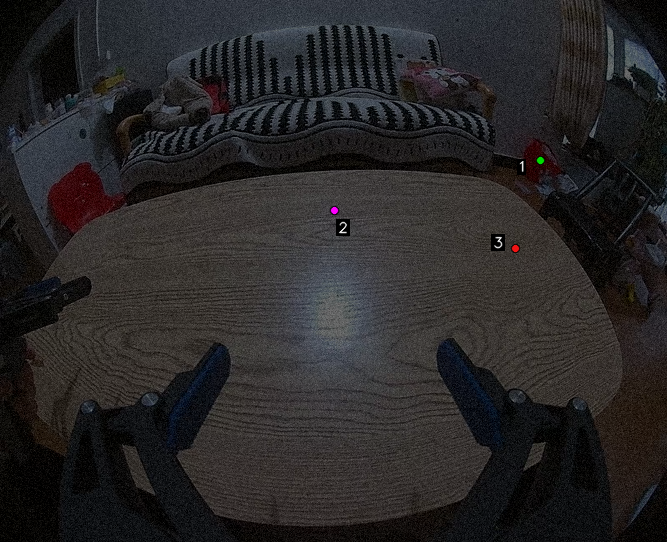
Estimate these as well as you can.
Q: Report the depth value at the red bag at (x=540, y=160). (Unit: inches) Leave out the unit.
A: 54.5
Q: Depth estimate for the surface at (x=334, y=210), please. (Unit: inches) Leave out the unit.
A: 15.2
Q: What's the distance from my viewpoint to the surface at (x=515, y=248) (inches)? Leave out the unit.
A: 12.6
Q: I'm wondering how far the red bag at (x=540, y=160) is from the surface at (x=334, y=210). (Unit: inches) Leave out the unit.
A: 81.3
